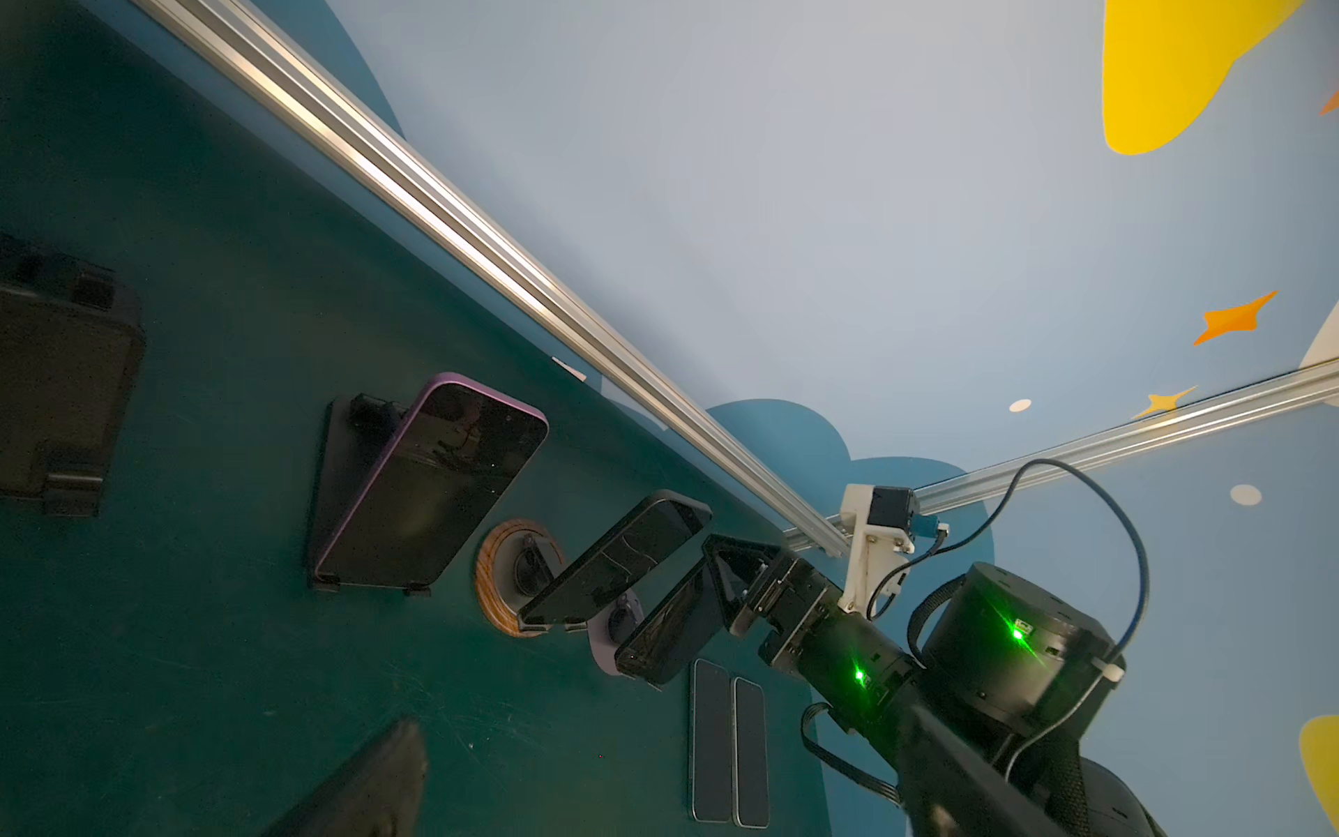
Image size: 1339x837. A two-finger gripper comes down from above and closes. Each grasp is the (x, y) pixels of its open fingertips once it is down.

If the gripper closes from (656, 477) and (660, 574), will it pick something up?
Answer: Yes

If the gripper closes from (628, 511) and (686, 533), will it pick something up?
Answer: No

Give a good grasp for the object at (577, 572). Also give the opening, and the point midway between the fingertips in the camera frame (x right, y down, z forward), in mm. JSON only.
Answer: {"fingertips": [[658, 573], [665, 481]], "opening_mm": 67, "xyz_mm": [1, 39, 325]}

